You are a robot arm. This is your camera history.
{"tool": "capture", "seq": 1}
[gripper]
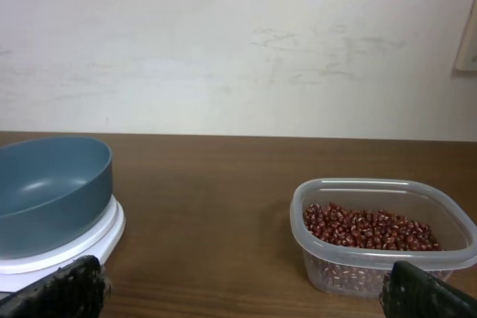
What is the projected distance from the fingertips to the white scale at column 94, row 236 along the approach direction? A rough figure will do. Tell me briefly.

About 18 centimeters, forward only.

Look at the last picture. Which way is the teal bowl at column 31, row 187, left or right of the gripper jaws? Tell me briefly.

Left, no doubt.

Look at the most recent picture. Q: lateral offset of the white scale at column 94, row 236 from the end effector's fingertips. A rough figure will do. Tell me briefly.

Best guess: 16 centimeters left.

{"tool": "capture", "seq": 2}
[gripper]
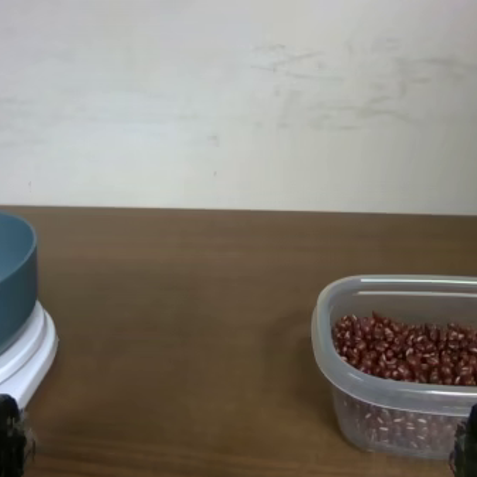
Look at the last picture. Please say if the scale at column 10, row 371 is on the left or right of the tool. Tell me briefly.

Left, that's it.

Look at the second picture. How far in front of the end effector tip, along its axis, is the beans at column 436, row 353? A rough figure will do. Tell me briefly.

18 centimeters in the pointing direction.

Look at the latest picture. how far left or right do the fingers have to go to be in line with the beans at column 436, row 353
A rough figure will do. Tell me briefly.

Approximately 13 centimeters right.

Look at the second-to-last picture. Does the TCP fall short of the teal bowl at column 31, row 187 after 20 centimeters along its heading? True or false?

True.

